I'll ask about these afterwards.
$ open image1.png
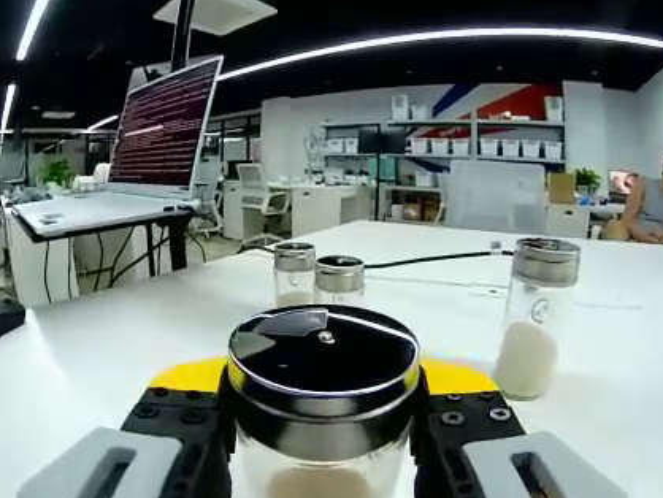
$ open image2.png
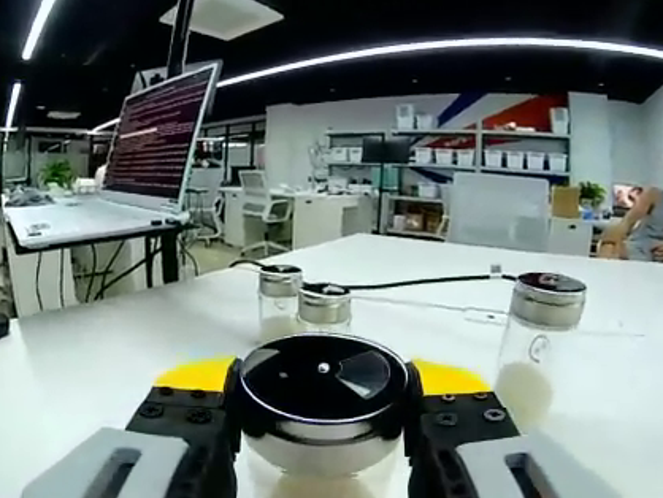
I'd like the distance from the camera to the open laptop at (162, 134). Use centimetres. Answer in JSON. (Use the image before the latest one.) {"answer_cm": 52.1}
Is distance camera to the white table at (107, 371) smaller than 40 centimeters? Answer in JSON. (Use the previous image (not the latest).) {"answer": true}
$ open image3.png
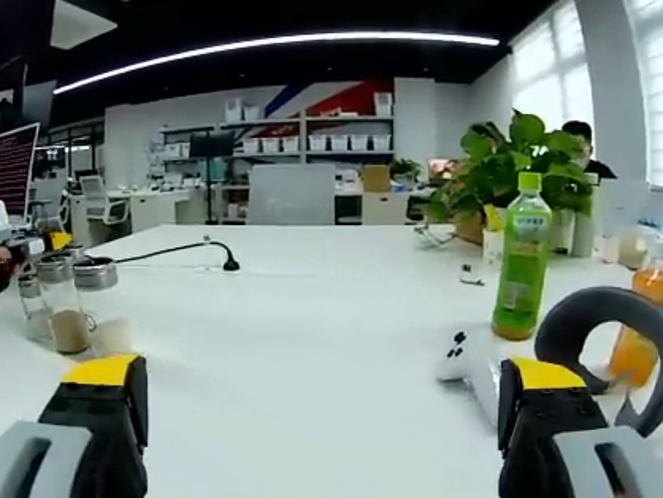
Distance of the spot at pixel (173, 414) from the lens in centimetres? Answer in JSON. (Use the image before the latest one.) {"answer_cm": 6.9}
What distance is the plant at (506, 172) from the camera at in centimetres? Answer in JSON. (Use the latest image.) {"answer_cm": 66.4}
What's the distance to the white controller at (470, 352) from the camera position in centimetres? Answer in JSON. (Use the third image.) {"answer_cm": 30.0}
